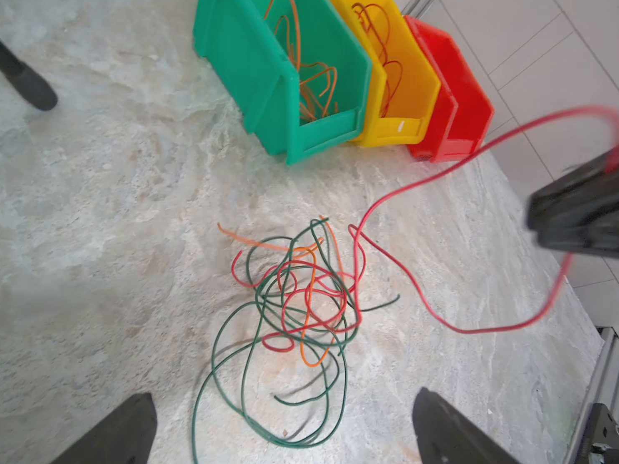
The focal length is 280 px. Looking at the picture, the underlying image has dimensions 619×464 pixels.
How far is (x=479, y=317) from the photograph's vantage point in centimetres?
36.2

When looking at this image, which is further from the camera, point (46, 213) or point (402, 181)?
point (402, 181)

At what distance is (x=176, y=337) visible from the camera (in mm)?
174

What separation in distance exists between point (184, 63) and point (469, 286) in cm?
40.7

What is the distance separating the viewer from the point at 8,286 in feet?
0.46

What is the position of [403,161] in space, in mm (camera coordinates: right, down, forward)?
(129, -90, 406)

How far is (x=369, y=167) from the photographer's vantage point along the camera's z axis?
35.6 centimetres

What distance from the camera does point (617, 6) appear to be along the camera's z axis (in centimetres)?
48.1

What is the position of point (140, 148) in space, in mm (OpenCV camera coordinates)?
(-133, -61, 210)

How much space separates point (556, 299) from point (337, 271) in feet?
1.47

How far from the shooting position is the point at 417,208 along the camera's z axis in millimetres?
381

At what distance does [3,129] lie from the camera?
0.17 m

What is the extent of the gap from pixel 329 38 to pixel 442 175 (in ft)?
0.85

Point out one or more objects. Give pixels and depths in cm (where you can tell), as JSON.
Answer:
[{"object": "cables", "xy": [300, 302]}, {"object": "red cable", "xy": [411, 187]}, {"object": "yellow bin", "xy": [412, 80], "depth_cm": 37.3}, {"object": "green bin", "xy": [243, 60], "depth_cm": 24.6}, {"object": "red bin", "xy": [463, 112]}]

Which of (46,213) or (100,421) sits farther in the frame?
(46,213)

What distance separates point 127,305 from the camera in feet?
0.55

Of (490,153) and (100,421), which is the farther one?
(490,153)

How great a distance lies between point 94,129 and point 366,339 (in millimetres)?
273
